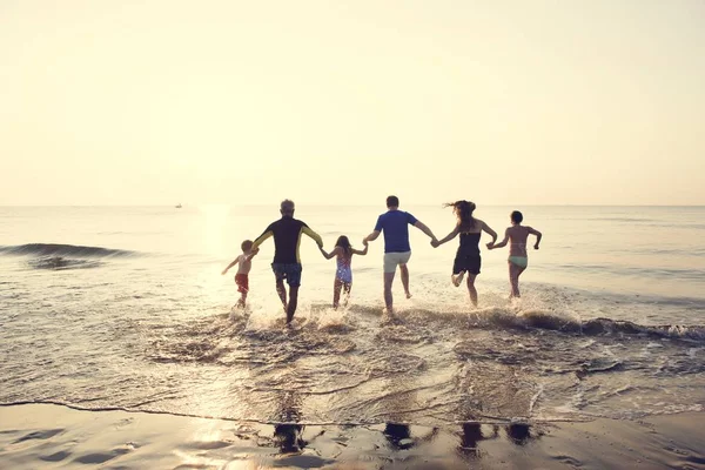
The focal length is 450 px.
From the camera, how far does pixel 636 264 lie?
71.8 ft

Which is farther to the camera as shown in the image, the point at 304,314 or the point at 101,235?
the point at 101,235

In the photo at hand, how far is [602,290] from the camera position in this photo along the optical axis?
1531 centimetres

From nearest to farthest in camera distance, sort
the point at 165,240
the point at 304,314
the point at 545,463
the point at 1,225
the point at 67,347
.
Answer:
the point at 545,463 < the point at 67,347 < the point at 304,314 < the point at 165,240 < the point at 1,225

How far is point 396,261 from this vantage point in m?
10.9

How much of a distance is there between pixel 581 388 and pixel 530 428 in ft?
5.71

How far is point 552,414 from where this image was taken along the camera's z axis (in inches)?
203

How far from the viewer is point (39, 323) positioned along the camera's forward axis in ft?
32.2

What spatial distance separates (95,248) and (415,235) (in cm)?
3079

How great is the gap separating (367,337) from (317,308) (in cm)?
330

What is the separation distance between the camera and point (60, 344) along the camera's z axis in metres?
8.16

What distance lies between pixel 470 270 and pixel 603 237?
116ft

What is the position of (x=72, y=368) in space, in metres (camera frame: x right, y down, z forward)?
(-4.31, 2.05, 6.88)

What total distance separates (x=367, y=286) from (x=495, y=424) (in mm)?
11952

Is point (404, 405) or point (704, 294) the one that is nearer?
point (404, 405)

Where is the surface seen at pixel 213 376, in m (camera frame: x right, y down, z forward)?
(-2.04, 2.07, 6.54)

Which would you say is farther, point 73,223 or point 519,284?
point 73,223

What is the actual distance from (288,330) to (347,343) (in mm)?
1536

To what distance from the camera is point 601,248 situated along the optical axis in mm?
30609

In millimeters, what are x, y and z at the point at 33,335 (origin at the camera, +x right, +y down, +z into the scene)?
(-6282, 1978, 8812)

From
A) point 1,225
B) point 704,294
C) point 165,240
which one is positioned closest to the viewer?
point 704,294

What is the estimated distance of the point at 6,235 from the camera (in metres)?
43.8

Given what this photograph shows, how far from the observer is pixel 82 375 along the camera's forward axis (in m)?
6.55
